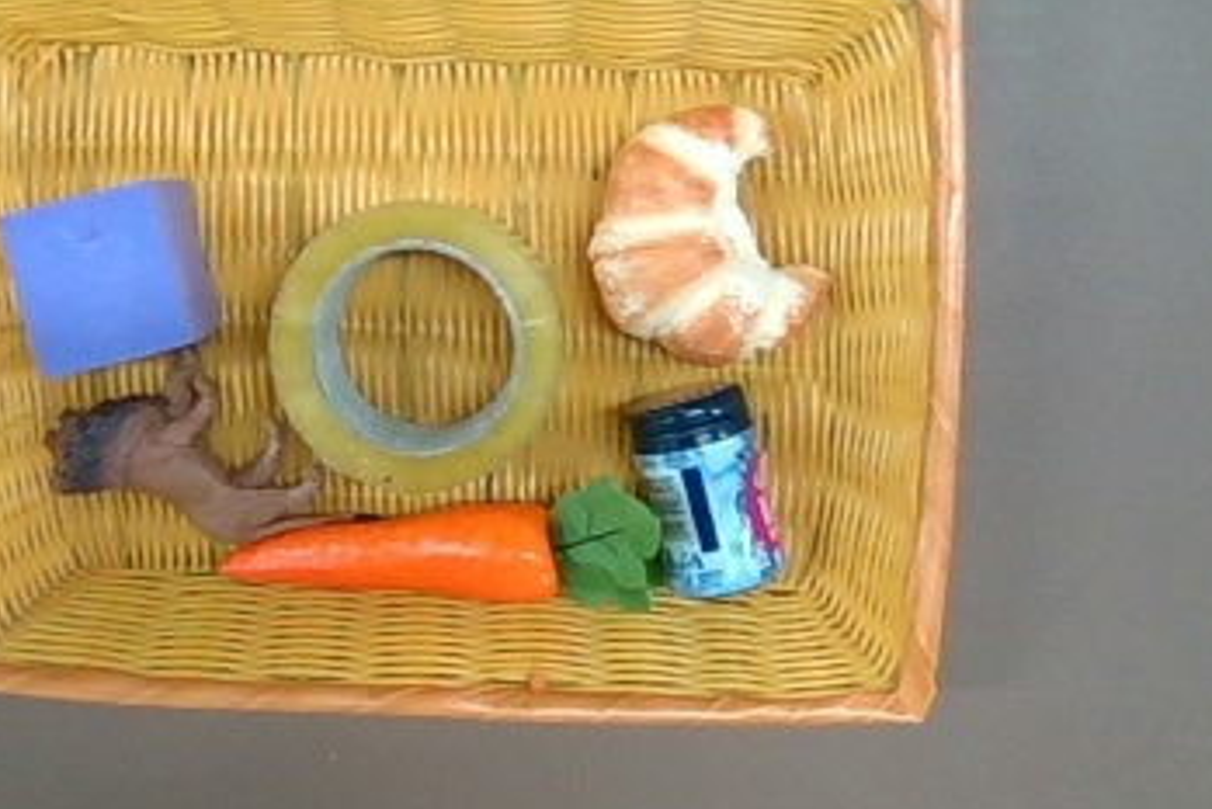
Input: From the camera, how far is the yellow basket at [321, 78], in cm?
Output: Estimated at 53.1 centimetres.
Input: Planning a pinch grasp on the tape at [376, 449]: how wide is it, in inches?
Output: I'd put it at 4.3 inches.
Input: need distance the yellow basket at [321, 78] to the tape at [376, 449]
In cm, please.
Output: Approximately 14.9 centimetres.
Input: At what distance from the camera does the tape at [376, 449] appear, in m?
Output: Roughly 0.526 metres.
